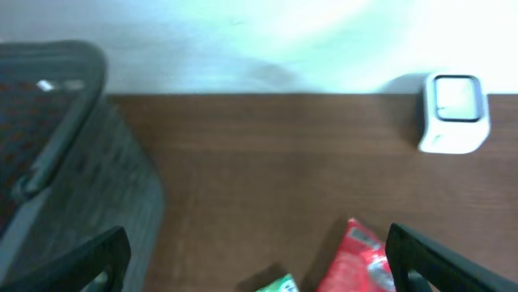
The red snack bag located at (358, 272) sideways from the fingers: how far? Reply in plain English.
13.6 centimeters to the right or so.
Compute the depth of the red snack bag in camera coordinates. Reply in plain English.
Roughly 35.6 centimeters from the viewpoint.
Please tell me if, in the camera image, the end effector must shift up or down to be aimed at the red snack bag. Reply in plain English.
Down from the camera's view.
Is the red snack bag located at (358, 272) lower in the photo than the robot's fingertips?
Yes.
